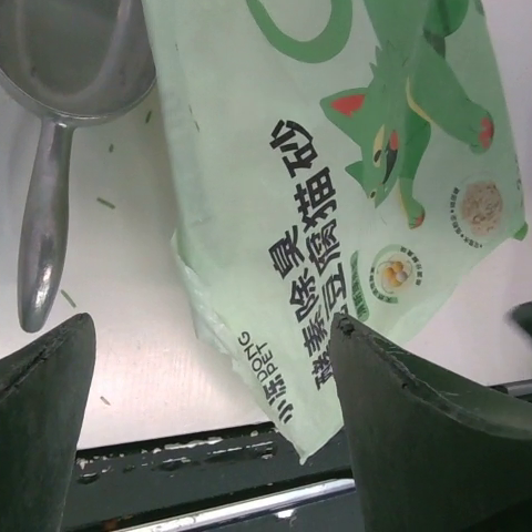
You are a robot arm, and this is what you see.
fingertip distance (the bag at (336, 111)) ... 6.1 inches.
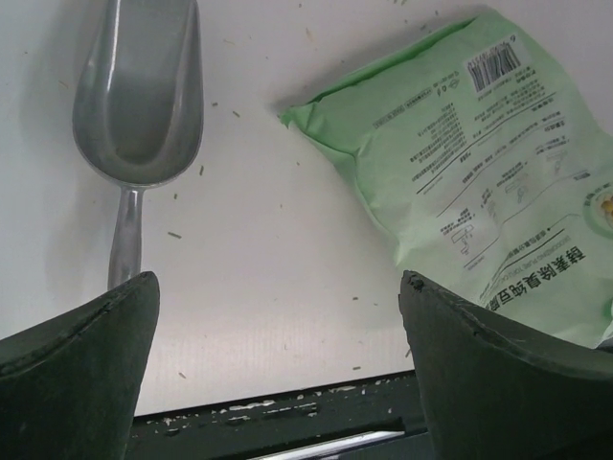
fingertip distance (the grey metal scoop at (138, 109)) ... 8.3 inches.
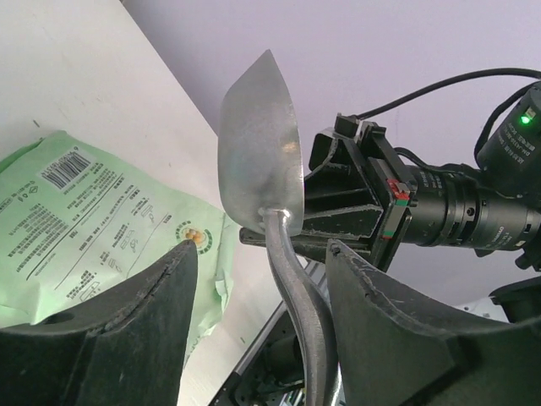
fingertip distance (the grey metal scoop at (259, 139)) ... 2.1 inches.
